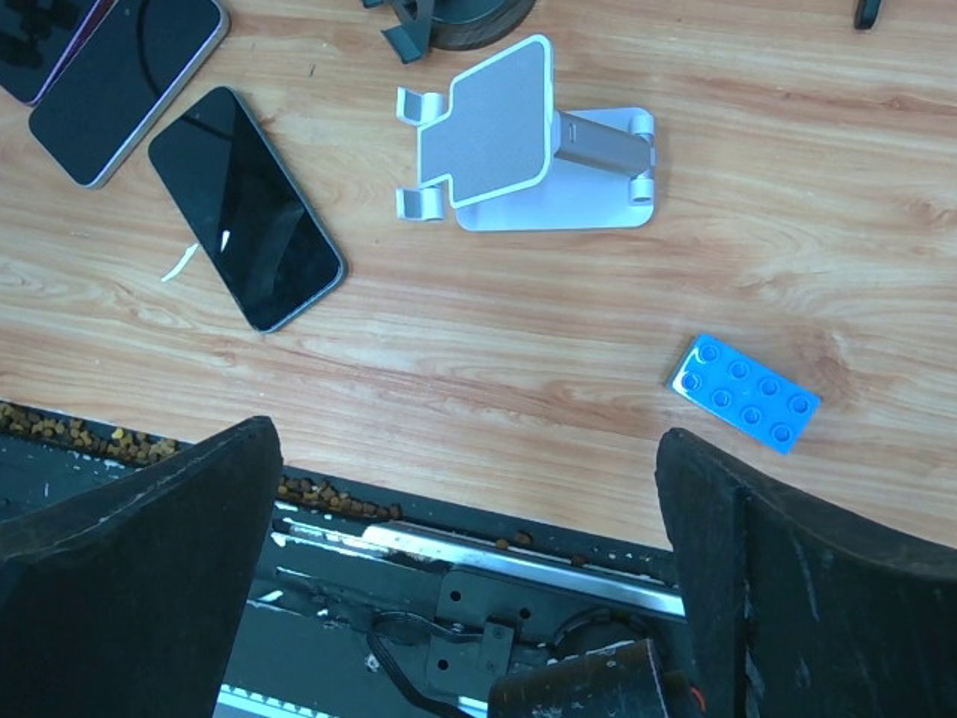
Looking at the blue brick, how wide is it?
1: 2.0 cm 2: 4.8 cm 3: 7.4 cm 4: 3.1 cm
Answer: 4
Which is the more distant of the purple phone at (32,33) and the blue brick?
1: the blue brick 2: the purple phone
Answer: 2
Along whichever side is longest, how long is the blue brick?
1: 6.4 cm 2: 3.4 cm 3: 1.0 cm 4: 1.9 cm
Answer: 1
